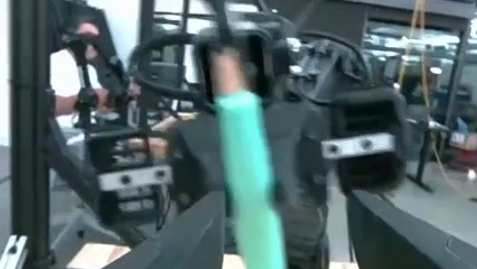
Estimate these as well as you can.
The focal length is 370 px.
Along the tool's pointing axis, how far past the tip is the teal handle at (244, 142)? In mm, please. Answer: 44
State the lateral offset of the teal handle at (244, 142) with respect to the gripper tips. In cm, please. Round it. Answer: 2 left
